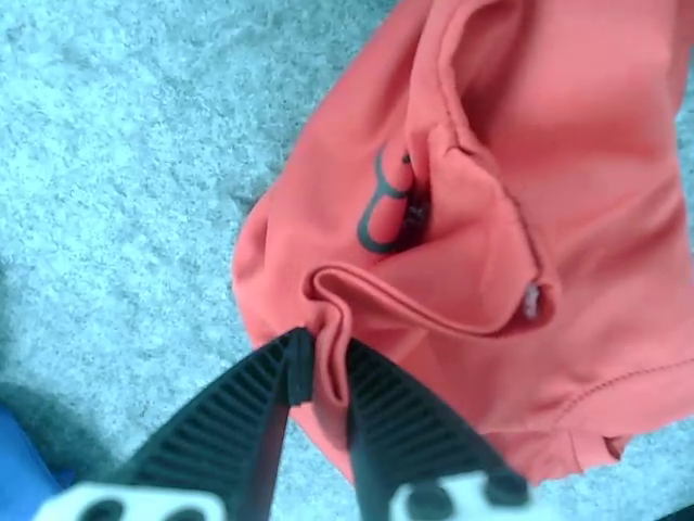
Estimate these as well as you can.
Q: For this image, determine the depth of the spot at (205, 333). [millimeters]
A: 198 millimeters
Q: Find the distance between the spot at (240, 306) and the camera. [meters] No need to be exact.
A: 0.18 meters
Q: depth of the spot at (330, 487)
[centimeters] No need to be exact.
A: 23 centimeters
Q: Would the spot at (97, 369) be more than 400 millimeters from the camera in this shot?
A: no
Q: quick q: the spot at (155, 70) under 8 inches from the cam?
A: yes
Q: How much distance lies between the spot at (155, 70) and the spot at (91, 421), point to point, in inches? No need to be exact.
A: 6 inches
